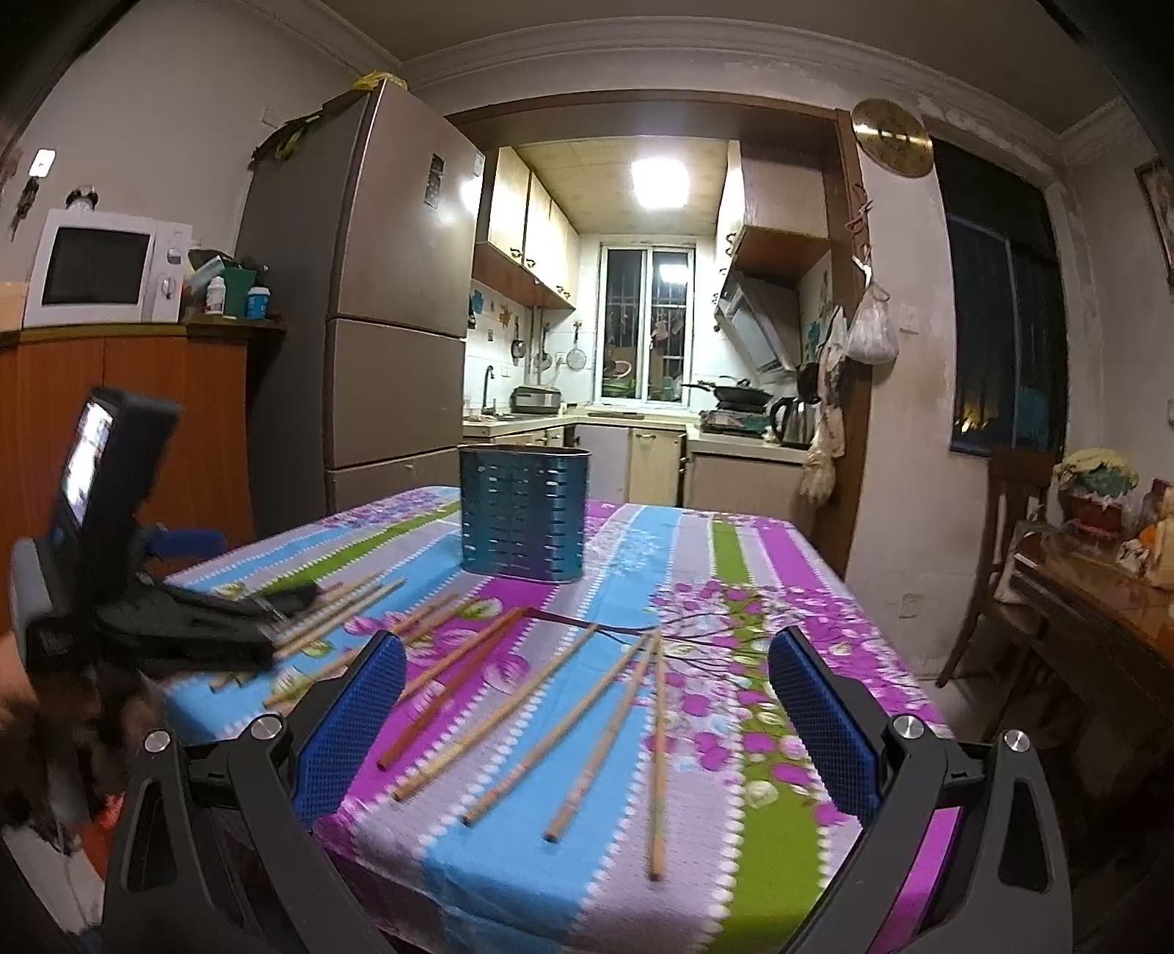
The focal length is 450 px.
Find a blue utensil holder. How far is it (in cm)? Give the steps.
Location: (523, 498)
Edge pixels: (518, 577), (524, 446)
Span in pixels = √((524 - 518)² + (577 - 446)²) = 131 px
Physical span ≈ 14.2 cm
Depth = focal length × physical span / span in pixels = 450 × 14.2 / 131 = 48.8 cm
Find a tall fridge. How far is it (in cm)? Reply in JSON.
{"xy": [360, 227], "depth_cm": 81.4}
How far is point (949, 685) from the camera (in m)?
1.226
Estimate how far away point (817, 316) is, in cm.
172.6
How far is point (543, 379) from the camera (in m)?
3.584
